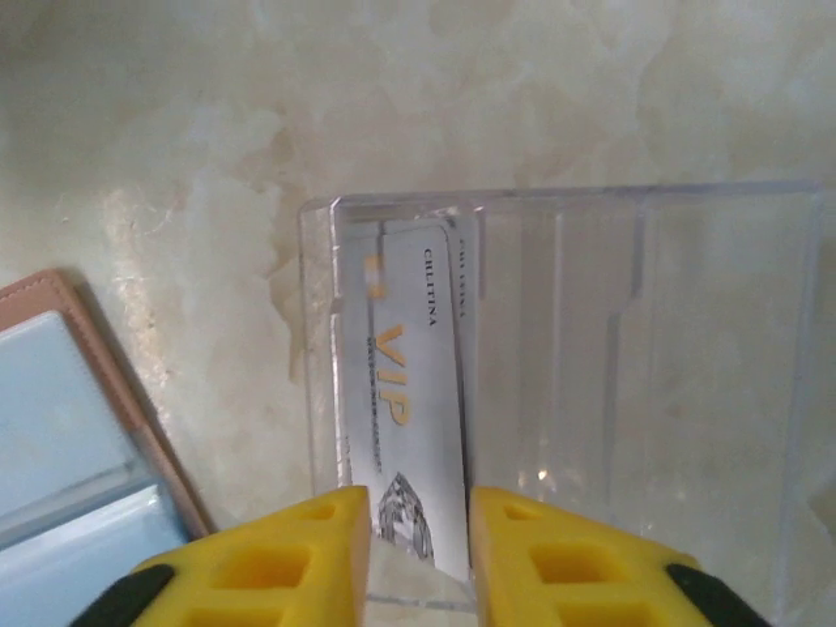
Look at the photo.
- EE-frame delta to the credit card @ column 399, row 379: Left: 0.2 inches, up: 0.0 inches, forward: 1.8 inches
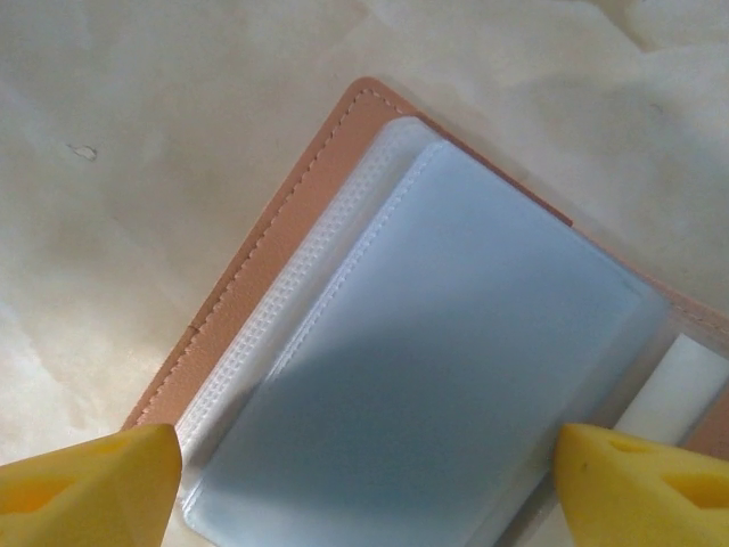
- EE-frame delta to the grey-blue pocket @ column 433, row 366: Right: 0.5 inches, up: 0.6 inches, forward: 0.2 inches
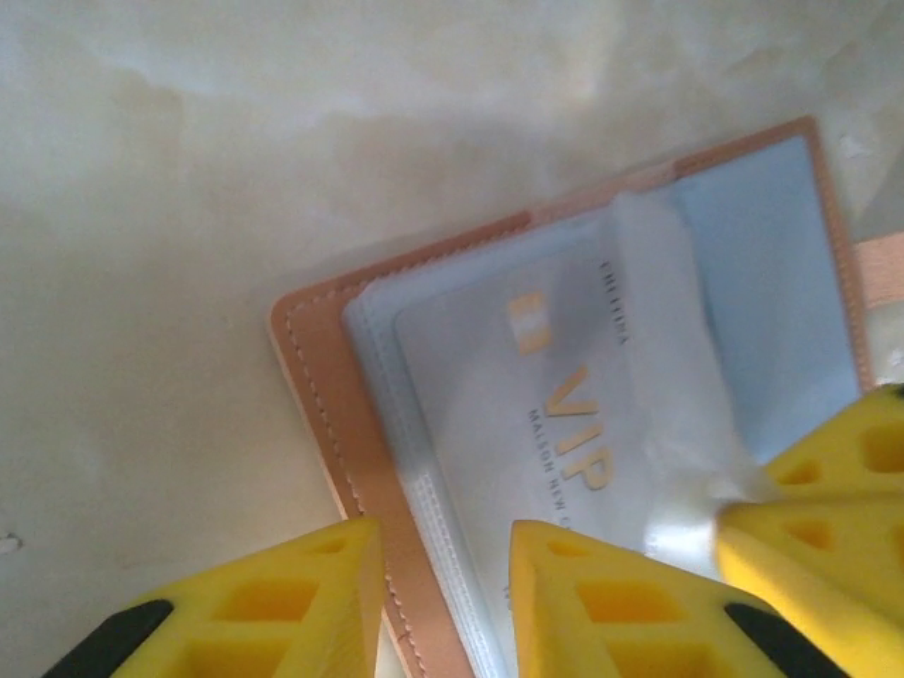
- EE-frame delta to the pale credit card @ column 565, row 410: Right: 1.0 inches, up: 0.2 inches, forward: 1.3 inches
